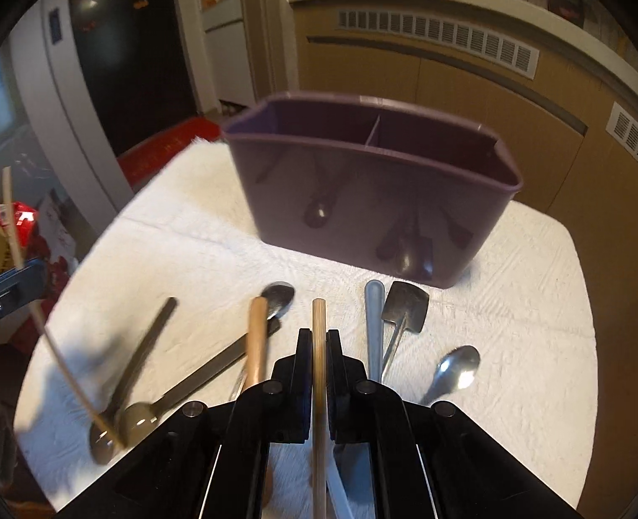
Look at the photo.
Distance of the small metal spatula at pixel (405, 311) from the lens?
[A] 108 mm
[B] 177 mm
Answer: B
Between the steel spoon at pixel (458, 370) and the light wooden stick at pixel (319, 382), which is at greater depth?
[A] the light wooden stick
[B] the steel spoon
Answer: B
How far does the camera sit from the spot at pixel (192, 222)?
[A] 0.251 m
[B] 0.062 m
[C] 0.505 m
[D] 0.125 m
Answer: A
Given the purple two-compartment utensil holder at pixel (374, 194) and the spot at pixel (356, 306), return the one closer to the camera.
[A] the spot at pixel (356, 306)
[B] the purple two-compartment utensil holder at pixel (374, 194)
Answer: B
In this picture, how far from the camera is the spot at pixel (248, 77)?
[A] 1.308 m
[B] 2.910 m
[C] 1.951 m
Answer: A
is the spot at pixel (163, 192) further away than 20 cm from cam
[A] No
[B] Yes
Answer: B
